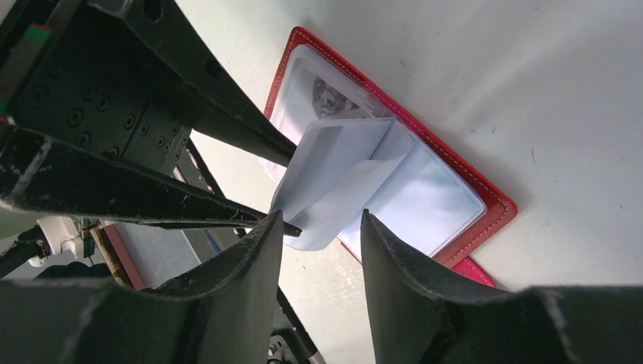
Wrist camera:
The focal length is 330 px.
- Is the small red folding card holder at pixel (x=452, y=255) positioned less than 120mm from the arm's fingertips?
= yes
